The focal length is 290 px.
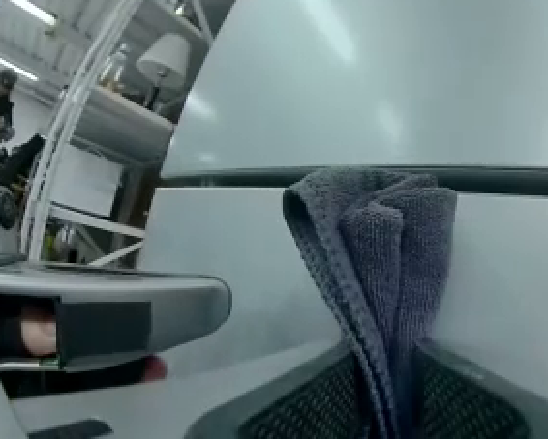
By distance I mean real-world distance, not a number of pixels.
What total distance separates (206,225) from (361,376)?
0.174 metres

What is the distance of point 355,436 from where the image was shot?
3.77 inches

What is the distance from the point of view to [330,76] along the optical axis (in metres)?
0.191

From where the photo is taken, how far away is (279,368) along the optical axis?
0.166 metres

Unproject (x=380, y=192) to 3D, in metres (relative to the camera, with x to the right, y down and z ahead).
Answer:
(0.040, -0.010, 0.106)

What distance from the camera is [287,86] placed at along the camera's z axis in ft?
0.718

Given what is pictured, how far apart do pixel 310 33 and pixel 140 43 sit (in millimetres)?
1459

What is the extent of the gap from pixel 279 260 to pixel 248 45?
0.751ft

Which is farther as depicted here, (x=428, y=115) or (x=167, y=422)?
(x=167, y=422)

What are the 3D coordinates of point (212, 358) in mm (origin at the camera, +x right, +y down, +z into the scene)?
(-47, 96, 208)

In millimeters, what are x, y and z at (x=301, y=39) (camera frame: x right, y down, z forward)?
(14, -151, 228)

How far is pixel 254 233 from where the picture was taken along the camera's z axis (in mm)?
201

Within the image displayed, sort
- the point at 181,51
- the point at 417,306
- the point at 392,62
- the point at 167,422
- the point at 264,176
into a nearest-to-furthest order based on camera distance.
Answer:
the point at 417,306 < the point at 392,62 < the point at 264,176 < the point at 167,422 < the point at 181,51

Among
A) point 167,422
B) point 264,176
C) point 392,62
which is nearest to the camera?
point 392,62

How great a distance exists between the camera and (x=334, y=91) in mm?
184

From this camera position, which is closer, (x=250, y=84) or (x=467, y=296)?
(x=467, y=296)

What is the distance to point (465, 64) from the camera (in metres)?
0.125

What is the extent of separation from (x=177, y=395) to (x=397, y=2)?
34.6 cm

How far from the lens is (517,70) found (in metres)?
0.103

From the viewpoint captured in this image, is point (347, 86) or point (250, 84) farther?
point (250, 84)

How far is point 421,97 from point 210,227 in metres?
0.176

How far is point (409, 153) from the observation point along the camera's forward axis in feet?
0.448

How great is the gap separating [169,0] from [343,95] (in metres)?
1.319
